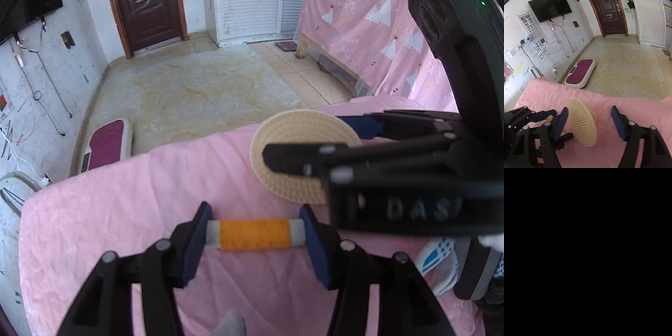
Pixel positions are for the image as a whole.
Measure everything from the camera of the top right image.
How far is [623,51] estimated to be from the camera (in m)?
1.488

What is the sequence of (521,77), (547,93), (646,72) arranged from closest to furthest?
(547,93) < (521,77) < (646,72)

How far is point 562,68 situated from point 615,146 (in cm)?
147.7

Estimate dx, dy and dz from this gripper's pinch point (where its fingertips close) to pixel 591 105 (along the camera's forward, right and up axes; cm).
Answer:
(1.2, 0.4, 0.6)

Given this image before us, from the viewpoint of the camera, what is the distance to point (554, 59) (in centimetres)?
122.9

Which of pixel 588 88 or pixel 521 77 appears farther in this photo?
pixel 588 88

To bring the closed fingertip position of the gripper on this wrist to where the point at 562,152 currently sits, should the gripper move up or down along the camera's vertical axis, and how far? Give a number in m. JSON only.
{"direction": "down", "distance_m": 0.076}

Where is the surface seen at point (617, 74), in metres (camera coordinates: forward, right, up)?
(1.154, 0.455, 0.145)

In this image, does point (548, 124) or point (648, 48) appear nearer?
point (548, 124)

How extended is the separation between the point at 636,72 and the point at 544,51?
57.15 inches

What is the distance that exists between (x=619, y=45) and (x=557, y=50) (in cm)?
145.4

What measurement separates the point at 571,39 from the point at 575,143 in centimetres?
182.1

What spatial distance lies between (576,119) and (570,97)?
0.072 m

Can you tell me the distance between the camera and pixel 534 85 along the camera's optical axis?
0.262m

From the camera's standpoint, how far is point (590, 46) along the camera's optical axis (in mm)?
2095

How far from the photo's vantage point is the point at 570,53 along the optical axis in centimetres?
155.0

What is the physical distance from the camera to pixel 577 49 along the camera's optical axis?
1751 mm

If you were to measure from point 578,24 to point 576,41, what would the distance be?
0.562 m

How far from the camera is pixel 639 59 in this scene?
3.977 feet

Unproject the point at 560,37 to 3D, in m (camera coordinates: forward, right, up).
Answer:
(1.258, -0.508, 0.879)

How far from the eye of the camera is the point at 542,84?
239mm

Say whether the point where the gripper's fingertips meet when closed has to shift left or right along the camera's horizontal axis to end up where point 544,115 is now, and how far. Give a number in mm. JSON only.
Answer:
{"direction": "left", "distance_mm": 87}

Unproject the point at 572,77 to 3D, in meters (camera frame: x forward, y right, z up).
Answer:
(1.220, -0.240, 0.094)

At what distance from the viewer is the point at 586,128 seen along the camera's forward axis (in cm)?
8.7

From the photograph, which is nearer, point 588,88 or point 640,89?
point 640,89

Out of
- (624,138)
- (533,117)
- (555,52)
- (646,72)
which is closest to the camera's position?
(624,138)

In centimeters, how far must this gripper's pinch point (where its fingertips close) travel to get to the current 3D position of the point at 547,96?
13.3
